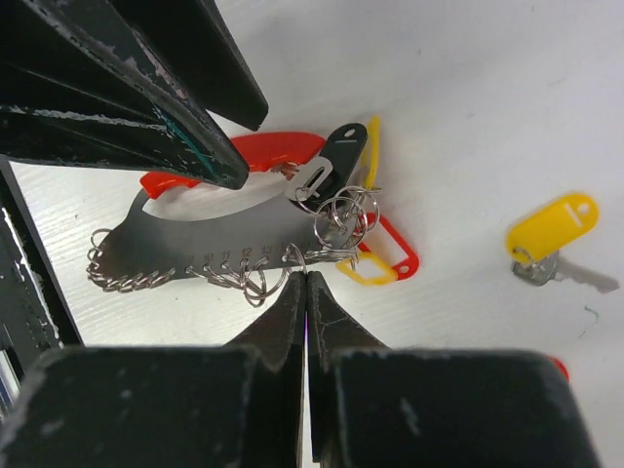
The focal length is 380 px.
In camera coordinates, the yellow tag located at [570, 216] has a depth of 7.7 inches.
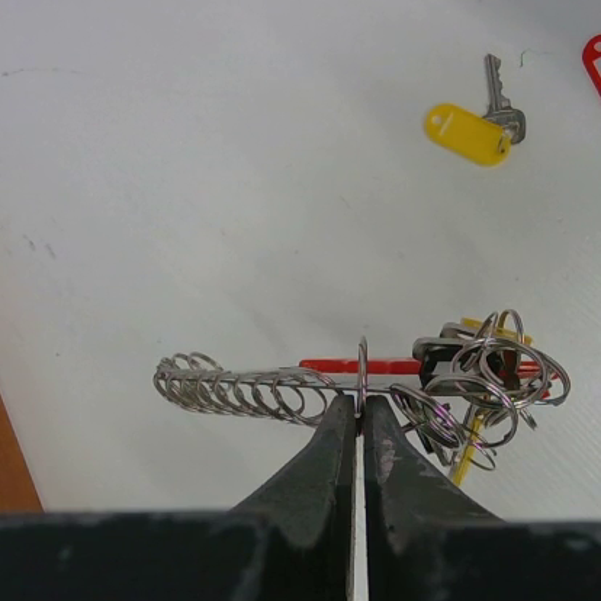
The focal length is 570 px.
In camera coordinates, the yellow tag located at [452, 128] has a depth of 12.0 inches.
